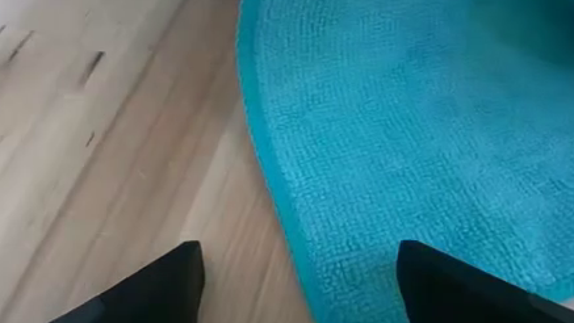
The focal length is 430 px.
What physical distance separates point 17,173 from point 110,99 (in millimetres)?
31

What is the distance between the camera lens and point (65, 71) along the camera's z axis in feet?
0.393

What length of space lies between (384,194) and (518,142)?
0.146ft

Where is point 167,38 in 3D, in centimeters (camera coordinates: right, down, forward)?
(-3.6, -3.7, 12.9)

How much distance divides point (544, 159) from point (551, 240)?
25 millimetres

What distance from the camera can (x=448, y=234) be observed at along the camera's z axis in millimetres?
112

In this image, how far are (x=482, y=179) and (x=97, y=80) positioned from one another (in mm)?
111

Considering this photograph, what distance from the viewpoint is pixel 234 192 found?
109 millimetres

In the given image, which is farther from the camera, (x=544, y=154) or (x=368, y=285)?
(x=544, y=154)

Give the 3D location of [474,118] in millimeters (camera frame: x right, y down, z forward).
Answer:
(55, -12, 129)

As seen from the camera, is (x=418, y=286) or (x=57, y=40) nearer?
(x=418, y=286)

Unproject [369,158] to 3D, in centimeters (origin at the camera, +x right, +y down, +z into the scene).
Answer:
(2.2, -0.1, 11.9)

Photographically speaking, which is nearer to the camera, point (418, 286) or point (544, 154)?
point (418, 286)

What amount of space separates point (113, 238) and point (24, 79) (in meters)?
0.056

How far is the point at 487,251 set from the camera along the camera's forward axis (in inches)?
4.33

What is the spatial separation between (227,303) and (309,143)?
0.048 meters

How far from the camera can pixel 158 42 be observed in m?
0.128

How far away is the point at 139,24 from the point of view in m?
0.131

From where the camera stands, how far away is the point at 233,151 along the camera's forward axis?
0.115 metres

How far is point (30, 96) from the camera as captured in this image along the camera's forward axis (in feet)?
0.376

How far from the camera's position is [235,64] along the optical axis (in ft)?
0.419
